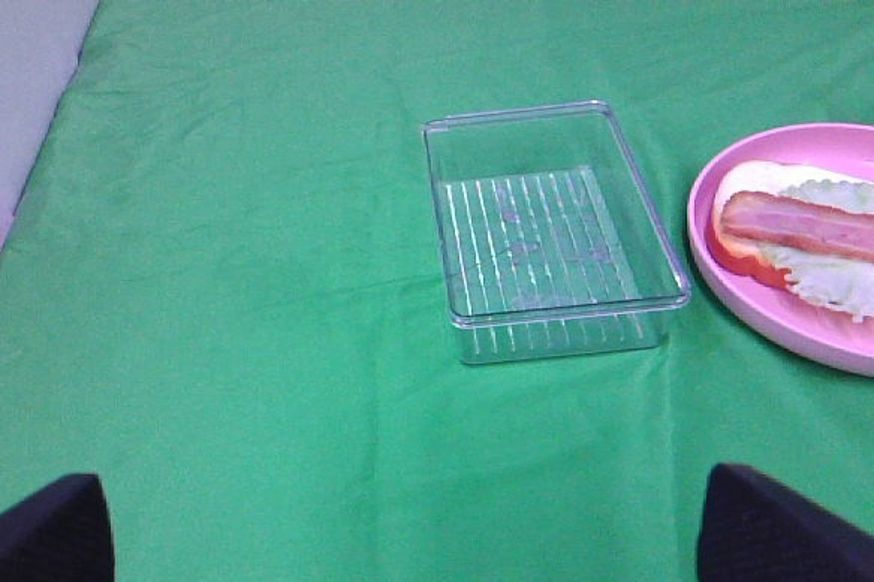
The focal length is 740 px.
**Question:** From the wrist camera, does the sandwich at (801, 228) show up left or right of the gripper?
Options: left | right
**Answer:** right

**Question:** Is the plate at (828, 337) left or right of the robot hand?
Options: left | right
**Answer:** right

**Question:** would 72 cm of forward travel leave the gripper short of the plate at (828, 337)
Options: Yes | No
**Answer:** No

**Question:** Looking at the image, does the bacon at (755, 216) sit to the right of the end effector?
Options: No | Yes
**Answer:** Yes

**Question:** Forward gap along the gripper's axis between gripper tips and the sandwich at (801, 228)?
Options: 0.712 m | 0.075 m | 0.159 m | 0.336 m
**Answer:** 0.336 m

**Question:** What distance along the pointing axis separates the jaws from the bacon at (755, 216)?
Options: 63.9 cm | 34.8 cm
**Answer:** 34.8 cm

